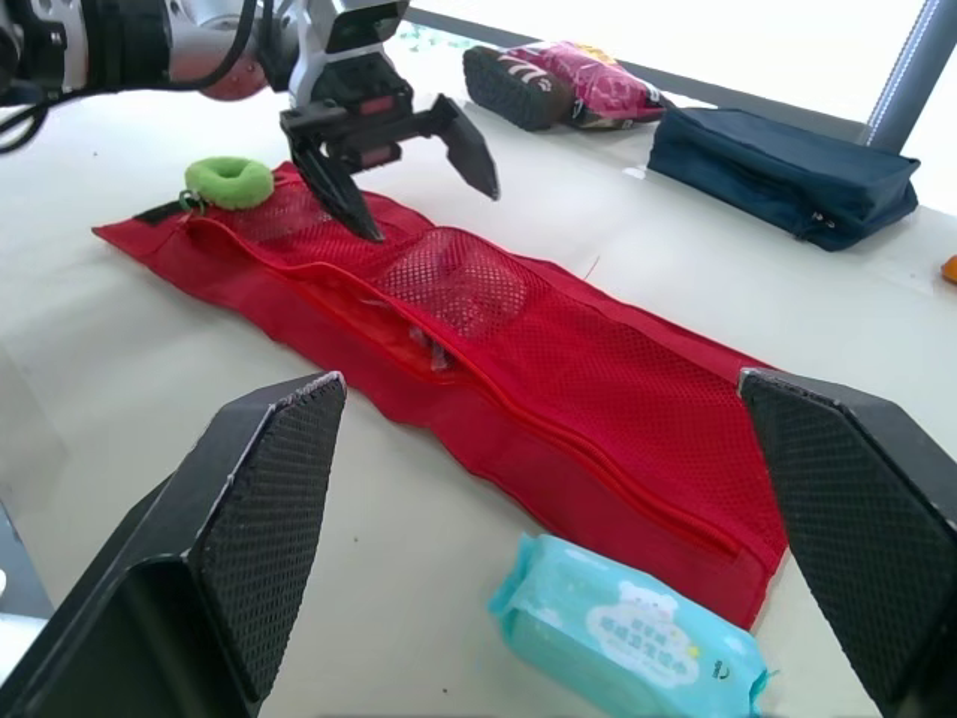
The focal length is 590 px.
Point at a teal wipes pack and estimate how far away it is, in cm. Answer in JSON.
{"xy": [589, 620], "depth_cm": 21.0}
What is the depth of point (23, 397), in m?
0.310
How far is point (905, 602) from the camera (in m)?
0.063
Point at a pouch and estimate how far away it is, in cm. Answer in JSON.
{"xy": [829, 190], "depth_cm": 50.1}
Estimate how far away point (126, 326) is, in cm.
36.1
